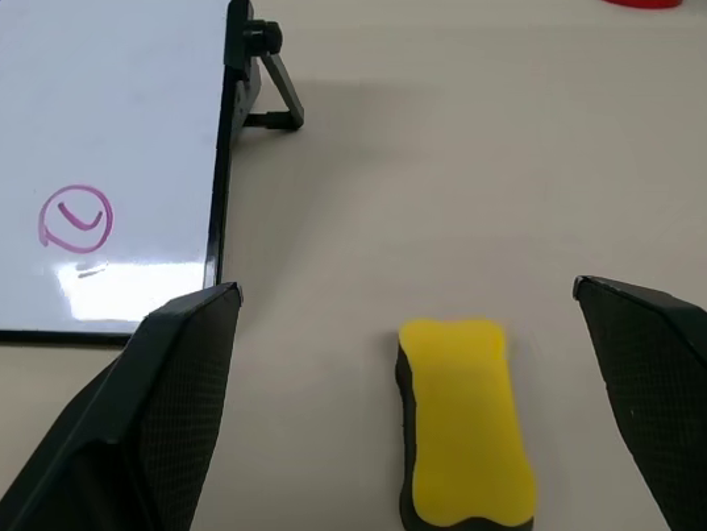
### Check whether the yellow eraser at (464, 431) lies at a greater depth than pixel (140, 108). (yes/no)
No

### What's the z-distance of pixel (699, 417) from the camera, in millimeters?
68

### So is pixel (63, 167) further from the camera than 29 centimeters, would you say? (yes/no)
No

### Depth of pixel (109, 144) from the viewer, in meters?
0.20

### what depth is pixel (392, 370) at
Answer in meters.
0.19

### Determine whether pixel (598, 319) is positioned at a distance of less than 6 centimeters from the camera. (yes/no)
No

